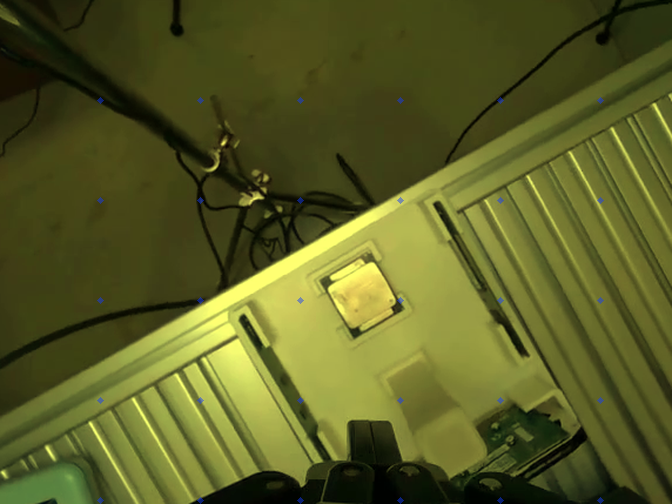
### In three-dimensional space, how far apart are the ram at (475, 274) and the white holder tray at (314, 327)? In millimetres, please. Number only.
130

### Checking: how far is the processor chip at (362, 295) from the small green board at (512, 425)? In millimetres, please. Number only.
144

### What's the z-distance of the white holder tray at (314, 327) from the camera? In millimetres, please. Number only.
363

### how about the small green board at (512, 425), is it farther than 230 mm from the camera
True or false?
true

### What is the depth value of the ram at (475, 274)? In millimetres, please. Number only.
348

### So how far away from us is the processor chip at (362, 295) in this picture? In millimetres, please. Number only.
350

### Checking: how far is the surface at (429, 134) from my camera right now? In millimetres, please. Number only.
1226

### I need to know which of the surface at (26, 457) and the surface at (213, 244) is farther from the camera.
surface at (213, 244)

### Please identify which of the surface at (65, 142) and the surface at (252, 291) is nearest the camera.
surface at (252, 291)

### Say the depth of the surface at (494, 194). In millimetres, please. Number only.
376

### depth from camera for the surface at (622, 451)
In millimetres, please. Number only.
373

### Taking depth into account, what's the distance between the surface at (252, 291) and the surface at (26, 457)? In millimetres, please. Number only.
227

